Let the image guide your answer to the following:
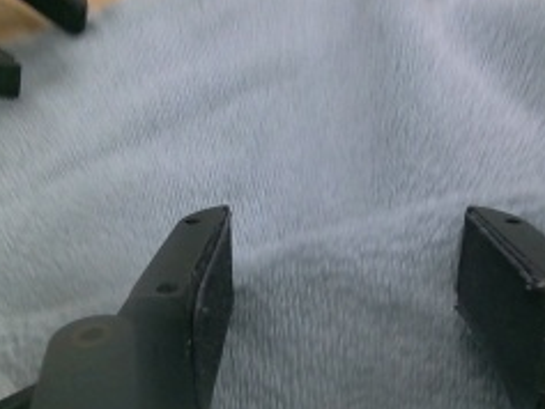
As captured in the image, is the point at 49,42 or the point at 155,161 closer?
the point at 155,161

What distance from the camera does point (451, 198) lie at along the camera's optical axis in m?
0.123

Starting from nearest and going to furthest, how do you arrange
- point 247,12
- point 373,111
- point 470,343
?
point 470,343 < point 373,111 < point 247,12

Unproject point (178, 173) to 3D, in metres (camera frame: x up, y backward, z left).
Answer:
(0.011, -0.174, 0.032)

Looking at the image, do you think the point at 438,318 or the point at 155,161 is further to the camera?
the point at 155,161

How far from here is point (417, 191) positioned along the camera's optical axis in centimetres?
12.8

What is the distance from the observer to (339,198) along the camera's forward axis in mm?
137

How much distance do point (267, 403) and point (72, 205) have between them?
0.114 m

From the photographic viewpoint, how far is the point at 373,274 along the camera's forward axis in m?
0.110

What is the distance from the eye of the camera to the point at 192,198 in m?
0.167

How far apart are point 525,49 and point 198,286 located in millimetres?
129

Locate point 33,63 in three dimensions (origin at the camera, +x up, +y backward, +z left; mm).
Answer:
(64, -233, 108)

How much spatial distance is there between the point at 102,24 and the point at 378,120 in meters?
0.150

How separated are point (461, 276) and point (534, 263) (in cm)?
2.7

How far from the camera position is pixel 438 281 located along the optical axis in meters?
0.109

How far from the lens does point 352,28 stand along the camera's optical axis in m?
0.182

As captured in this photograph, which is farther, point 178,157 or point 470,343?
point 178,157

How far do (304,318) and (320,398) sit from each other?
0.018 metres

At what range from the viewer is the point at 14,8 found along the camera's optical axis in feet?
0.884

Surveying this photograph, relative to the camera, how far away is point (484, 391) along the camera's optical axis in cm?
9.2

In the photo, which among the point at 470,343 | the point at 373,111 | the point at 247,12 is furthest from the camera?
the point at 247,12

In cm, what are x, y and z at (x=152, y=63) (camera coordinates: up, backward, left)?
(5.8, -20.9, 4.9)

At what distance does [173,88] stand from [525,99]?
12.4cm
